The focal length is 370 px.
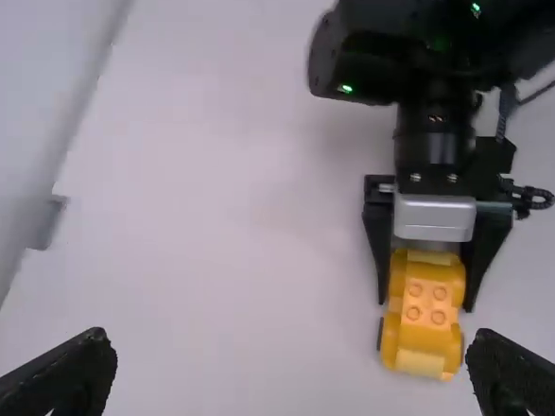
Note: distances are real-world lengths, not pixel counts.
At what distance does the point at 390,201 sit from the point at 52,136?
1.365 feet

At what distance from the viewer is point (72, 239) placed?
0.407m

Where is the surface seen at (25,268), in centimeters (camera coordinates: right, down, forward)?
(-27.9, 6.6, 41.0)

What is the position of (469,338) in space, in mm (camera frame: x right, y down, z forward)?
(150, 103, 281)

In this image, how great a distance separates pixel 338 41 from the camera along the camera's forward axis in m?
0.233

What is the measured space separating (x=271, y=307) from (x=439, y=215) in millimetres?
167

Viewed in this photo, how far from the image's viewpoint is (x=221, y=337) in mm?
328

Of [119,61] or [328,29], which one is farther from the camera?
[119,61]

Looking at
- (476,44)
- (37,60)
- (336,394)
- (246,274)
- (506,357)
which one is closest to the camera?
(506,357)

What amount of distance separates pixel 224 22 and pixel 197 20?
41 mm

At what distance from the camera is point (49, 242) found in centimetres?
41.3

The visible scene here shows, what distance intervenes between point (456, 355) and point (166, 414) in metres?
0.242

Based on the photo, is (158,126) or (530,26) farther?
(158,126)

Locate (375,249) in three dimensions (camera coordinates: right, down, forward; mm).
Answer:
(74, 31, 276)

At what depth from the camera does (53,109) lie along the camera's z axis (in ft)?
1.494

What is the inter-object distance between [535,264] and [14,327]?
1.628 ft

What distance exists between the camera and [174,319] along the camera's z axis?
0.345 meters

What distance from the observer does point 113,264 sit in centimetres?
38.2

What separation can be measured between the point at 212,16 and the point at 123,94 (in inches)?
5.93

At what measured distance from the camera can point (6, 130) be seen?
40.5 cm

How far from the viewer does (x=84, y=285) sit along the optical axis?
0.382 meters

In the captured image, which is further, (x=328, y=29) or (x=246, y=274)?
(x=246, y=274)

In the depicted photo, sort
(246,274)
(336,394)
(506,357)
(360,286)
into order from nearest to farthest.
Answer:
(506,357) → (336,394) → (360,286) → (246,274)
